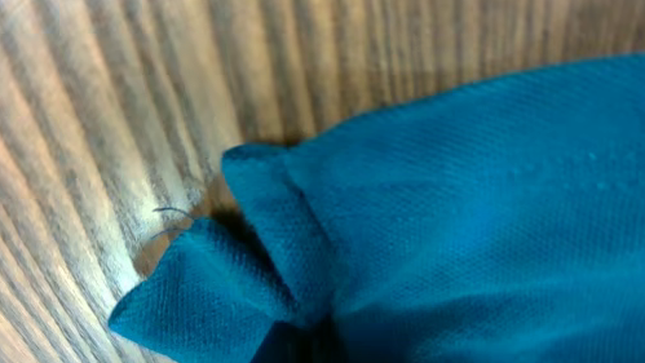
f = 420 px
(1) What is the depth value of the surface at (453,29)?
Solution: 0.066 m
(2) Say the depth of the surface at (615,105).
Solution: 0.070 m
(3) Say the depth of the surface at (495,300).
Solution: 0.092 m
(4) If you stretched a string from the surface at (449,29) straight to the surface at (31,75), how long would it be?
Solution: 0.067 m
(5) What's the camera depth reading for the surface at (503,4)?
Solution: 0.064 m
